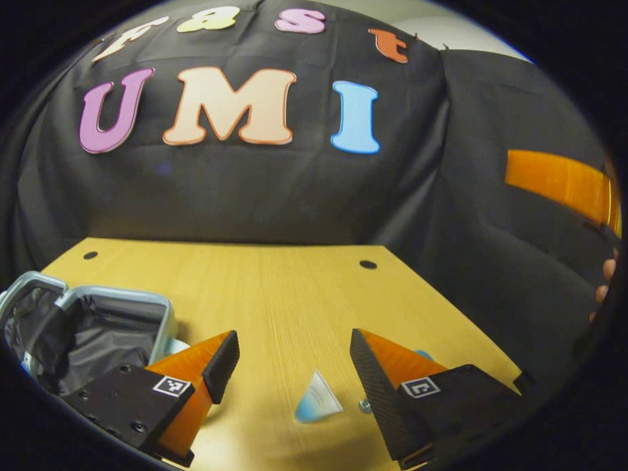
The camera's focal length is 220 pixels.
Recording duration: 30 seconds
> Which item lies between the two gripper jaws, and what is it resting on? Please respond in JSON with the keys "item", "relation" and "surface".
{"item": "white and blue tube-like object", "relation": "on", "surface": "wooden table"}
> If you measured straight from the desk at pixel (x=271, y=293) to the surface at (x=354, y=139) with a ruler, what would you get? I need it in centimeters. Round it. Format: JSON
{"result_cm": 53}
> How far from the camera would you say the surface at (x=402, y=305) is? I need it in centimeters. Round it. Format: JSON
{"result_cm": 42}
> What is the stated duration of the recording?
The stated duration of the recording is 30 seconds.
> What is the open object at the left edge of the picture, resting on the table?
It is an open case with a dark lining and a light grey-blue rim.
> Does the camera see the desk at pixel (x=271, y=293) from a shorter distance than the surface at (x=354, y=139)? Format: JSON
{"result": true}
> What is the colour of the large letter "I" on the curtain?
The large letter "I" is light blue.
